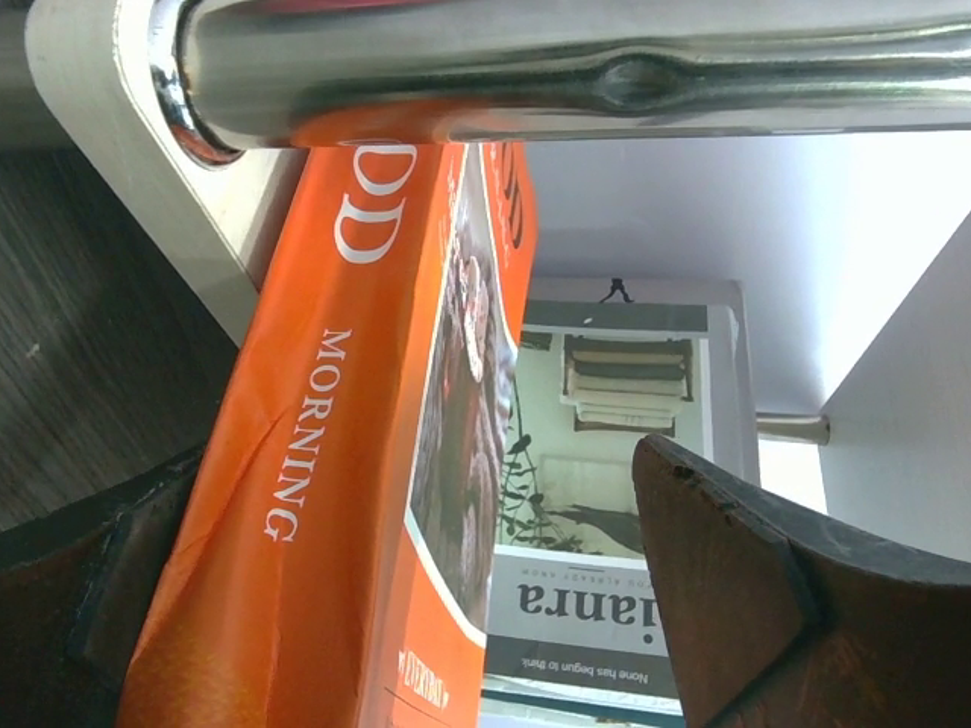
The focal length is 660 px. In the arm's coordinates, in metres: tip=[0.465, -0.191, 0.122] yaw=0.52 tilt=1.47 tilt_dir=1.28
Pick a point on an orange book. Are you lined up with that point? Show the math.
Orange book: pixel (313, 630)
Going straight down, the gripper lands at: (43, 432)
Offset right in the picture ≈ -0.061 m (measured in the arm's xy plane; from this camera angle, the point appears right of the landing spot)
Offset up in the picture ≈ -0.012 m
Picture right, in the arm's axes = (cos(yaw), sin(yaw)) = (cos(0.52), sin(0.52)) = (0.868, 0.497)
Picture up, in the arm's axes = (-sin(yaw), cos(yaw)) = (-0.497, 0.868)
Move = offset right × picture right + offset up × picture up = -0.061 × (0.868, 0.497) + (-0.012) × (-0.497, 0.868) = (-0.047, -0.041) m
Target = tip + move = (0.465, -0.191) + (-0.047, -0.041) = (0.418, -0.232) m
Distance to move = √((-0.047)² + (-0.041)²) = 0.062 m
Lined up (within 0.02 m)? 0.062 ≥ 0.02, so no
